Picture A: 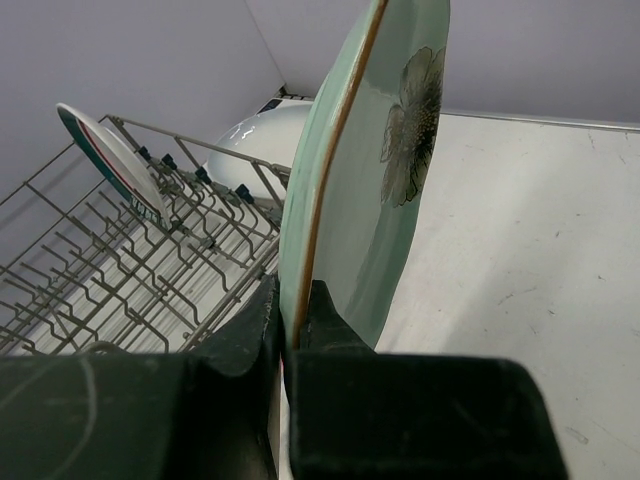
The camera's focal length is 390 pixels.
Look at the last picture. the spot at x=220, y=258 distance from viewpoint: 498 millimetres
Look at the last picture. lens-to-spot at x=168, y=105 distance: 650 millimetres
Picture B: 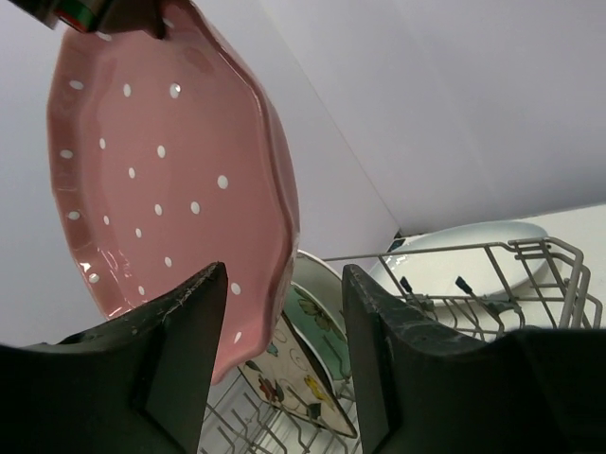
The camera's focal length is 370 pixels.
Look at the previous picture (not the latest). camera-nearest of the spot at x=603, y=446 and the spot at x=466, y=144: The spot at x=603, y=446
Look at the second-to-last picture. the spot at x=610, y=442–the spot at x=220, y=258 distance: 412 millimetres
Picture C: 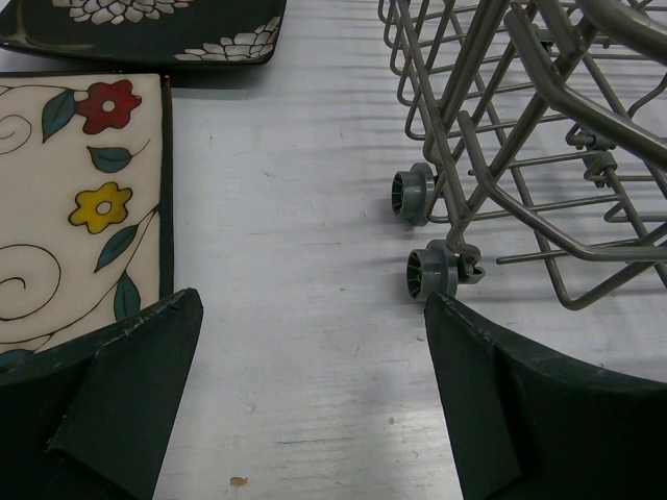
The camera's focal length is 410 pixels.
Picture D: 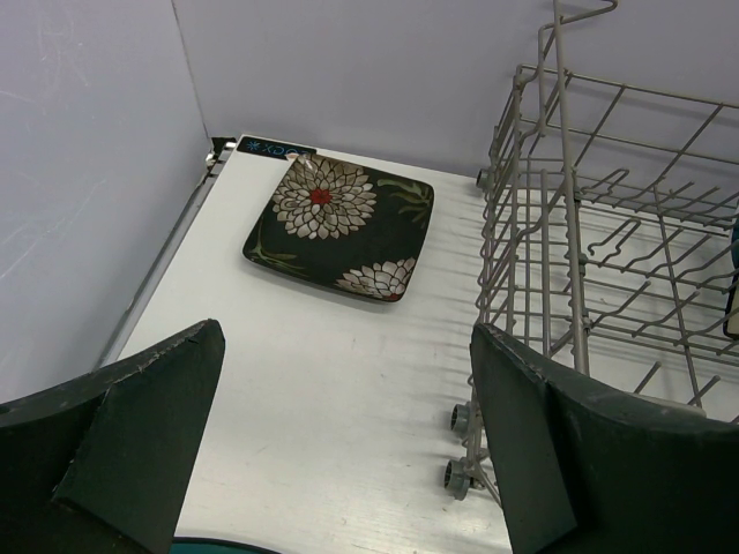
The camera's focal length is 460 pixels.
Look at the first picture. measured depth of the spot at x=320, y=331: 91 millimetres
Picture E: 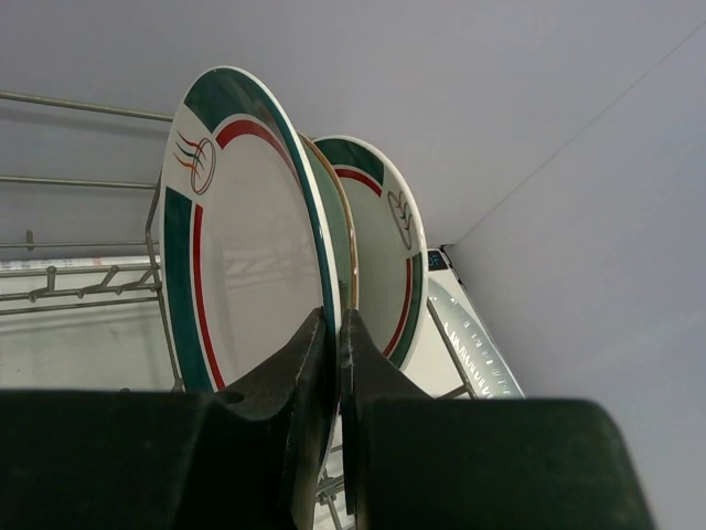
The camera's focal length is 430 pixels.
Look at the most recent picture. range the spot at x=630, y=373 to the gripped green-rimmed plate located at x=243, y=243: 496 millimetres
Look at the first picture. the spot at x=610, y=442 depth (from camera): 261 millimetres
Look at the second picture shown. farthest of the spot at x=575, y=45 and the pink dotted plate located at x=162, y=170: The spot at x=575, y=45
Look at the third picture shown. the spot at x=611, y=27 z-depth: 84 millimetres
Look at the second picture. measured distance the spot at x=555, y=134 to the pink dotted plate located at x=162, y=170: 634 millimetres
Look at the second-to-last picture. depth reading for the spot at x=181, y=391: 117 millimetres
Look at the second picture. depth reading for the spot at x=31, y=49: 489 millimetres
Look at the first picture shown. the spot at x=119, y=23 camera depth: 564 millimetres
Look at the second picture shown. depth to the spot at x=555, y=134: 586 millimetres
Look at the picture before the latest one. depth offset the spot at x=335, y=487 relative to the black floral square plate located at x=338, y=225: -158 millimetres
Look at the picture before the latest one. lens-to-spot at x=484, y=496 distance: 405 millimetres
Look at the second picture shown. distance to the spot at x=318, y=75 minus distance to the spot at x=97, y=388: 712 millimetres
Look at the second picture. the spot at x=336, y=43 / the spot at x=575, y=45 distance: 378 millimetres
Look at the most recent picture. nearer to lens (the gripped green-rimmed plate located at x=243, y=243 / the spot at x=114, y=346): The gripped green-rimmed plate located at x=243, y=243
